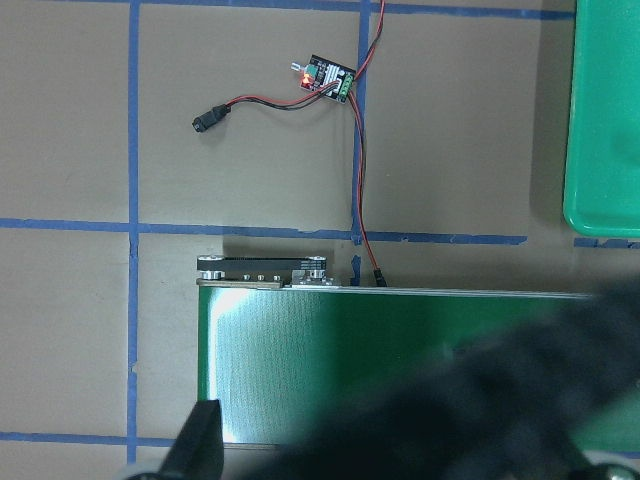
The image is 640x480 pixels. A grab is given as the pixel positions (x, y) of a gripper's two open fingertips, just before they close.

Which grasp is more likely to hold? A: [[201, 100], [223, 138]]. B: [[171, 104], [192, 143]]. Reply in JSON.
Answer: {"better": "A", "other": "misses"}

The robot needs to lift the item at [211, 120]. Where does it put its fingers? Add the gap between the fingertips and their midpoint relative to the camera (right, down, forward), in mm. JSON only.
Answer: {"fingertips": [[203, 104], [222, 133]], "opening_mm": 35, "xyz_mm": [-116, -129, 489]}

